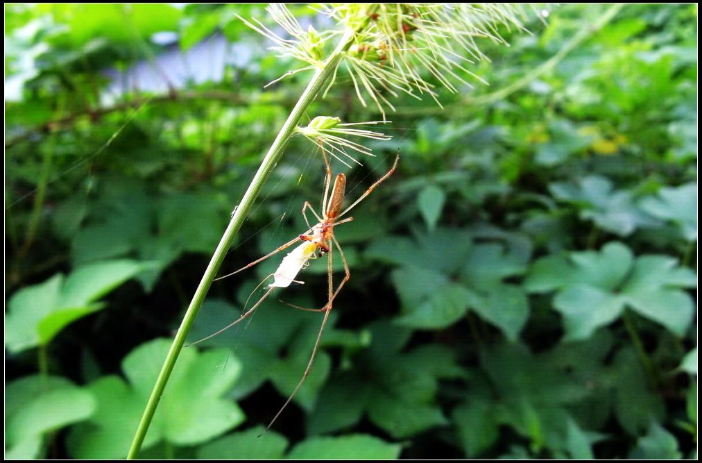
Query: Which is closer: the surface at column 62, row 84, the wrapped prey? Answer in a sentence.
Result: The wrapped prey is nearer.
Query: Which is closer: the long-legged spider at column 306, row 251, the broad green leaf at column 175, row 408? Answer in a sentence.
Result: The long-legged spider is nearer.
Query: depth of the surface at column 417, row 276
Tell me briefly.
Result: Close to 0.28 m.
